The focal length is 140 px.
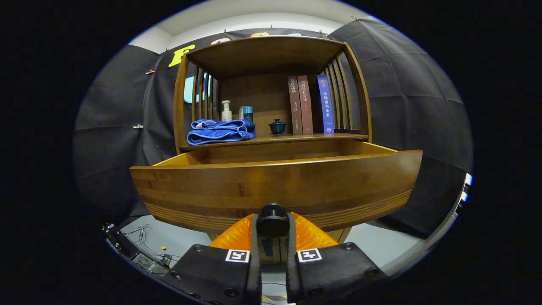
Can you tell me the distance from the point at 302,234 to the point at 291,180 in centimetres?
6.9

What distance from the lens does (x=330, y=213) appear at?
15.9 cm

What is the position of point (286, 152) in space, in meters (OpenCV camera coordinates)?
(0.037, -0.021, 0.443)

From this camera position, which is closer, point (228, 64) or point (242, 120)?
point (242, 120)

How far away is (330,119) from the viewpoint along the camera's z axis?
45.9 cm

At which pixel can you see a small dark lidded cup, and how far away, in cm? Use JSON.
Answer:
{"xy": [277, 126], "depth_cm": 53.2}

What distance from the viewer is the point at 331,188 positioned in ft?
0.497

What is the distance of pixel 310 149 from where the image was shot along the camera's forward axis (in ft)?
1.440

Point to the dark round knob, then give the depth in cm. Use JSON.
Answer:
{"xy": [272, 219], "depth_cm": 11.8}

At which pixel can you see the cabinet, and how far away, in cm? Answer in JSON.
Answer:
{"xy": [271, 84], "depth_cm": 59.0}

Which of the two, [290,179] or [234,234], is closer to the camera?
[234,234]

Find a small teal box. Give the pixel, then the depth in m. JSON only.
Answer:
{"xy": [247, 113], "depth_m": 0.510}

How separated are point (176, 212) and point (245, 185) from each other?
0.132 m

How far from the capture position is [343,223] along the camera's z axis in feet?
0.537

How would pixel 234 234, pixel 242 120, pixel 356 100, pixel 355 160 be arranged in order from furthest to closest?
pixel 356 100 > pixel 242 120 > pixel 355 160 > pixel 234 234

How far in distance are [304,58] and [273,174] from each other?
566 mm

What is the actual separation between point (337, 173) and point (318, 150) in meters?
0.304

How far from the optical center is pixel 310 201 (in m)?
0.155

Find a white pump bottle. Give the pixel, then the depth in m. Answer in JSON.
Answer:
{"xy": [226, 111], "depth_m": 0.513}

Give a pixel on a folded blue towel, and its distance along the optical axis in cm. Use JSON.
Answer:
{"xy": [220, 131], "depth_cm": 33.3}

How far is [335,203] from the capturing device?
0.156 m

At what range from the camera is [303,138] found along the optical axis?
31.5 cm

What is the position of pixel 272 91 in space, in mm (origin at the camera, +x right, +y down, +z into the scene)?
(-8, -370, 599)
